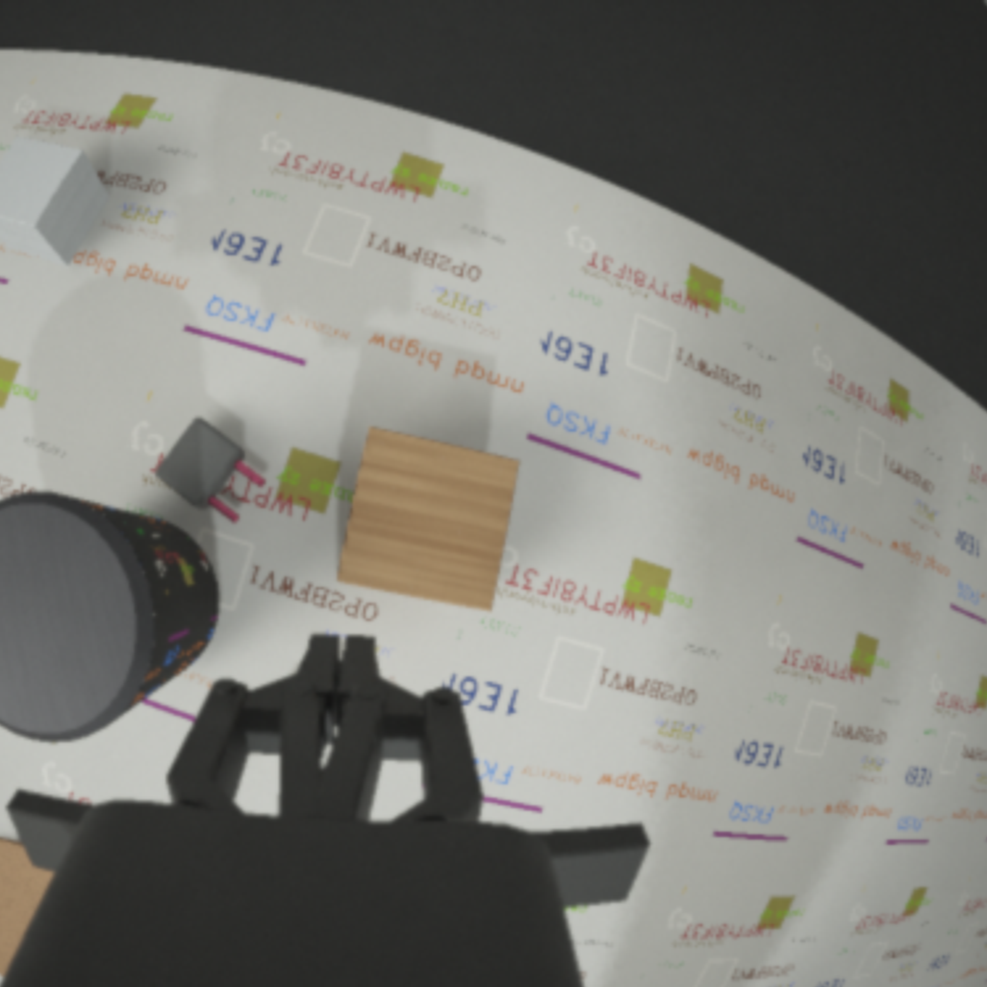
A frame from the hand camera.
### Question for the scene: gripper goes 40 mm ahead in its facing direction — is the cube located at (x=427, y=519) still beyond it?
Yes.

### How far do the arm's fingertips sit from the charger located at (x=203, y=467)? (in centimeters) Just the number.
13.7

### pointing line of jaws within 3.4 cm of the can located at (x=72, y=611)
No.

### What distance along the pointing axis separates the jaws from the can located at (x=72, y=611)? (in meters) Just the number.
0.010

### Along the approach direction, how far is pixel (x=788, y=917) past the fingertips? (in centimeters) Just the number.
5.6

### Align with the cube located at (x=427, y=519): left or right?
right

